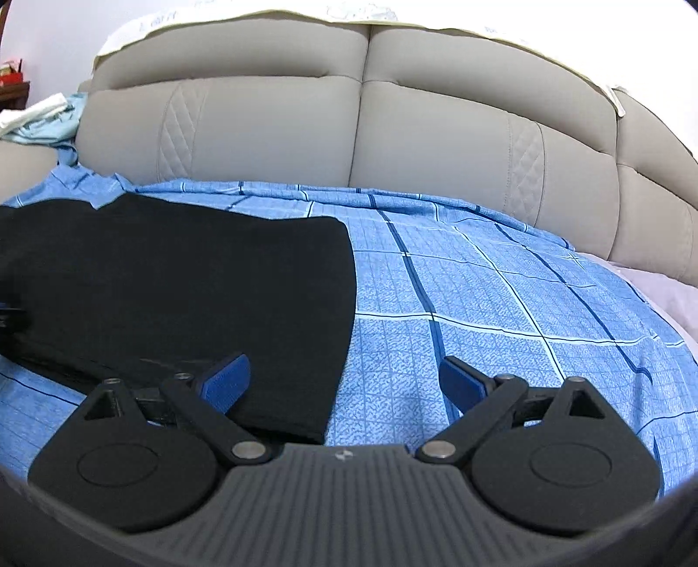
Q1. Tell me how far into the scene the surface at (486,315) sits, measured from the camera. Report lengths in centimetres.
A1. 24 cm.

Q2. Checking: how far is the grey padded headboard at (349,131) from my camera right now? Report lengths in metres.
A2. 0.54 m.

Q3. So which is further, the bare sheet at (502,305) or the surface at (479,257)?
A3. The surface at (479,257).

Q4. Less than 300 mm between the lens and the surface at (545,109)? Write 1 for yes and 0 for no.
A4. 0

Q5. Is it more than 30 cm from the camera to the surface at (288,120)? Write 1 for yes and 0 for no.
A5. 1

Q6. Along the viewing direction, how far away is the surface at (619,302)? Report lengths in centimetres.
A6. 30 cm.

